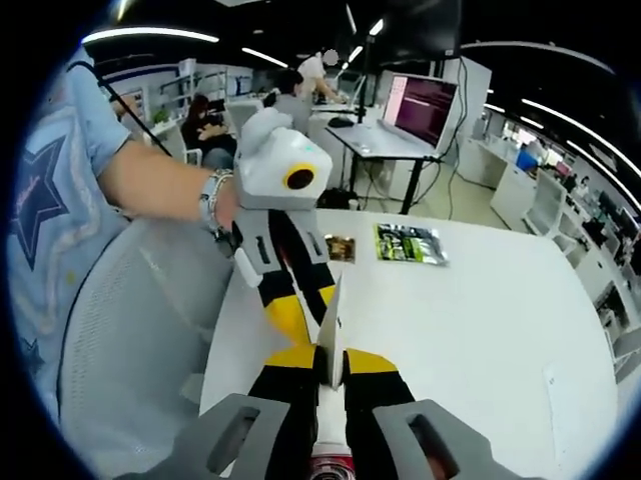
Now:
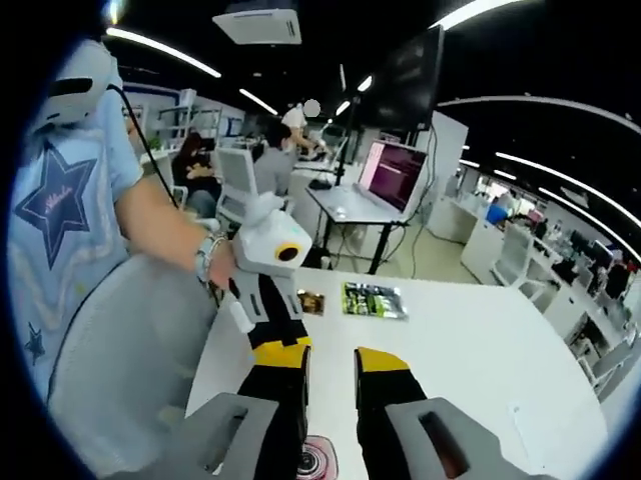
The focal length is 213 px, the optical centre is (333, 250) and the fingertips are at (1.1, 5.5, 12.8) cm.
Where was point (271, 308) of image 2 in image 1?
[285, 252]
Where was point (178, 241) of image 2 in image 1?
[178, 191]
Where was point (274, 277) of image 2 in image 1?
[290, 212]
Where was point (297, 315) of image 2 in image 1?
[321, 257]
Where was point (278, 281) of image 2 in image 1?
[295, 216]
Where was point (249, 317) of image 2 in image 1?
[255, 267]
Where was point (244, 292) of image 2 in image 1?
[249, 235]
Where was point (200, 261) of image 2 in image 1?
[205, 206]
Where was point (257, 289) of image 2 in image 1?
[267, 230]
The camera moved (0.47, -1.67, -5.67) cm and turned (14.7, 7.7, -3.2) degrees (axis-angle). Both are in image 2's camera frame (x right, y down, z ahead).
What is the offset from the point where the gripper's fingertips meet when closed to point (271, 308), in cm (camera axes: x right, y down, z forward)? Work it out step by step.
Same point in image 1: (285, 252)
Lens distortion: too large to triangulate
Depth ≈ 23.5 cm
Right of the camera ≈ -7.3 cm
Down from the camera ≈ 6.8 cm
From the fingertips = (right, down, depth) - fingertips = (-7.3, 6.8, 23.5) - (1.1, 5.5, 12.8) = (-8.4, 1.3, 10.7) cm
Between the fingers? no
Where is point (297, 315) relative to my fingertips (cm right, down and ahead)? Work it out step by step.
Same point in image 1: (321, 257)
Lens distortion: small
With the camera's turn undone = (321, 257) rotated by (-14.7, -7.7, 3.2) degrees = (289, 313)
Shift in x = 289 - 297 = -8 px, too small to triangulate
Depth ≈ 24.9 cm
Right of the camera ≈ -4.4 cm
Down from the camera ≈ 7.9 cm
From the fingertips = (right, down, depth) - fingertips = (-4.4, 7.9, 24.9) - (1.1, 5.5, 12.8) = (-5.5, 2.4, 12.1) cm
Between the fingers? no
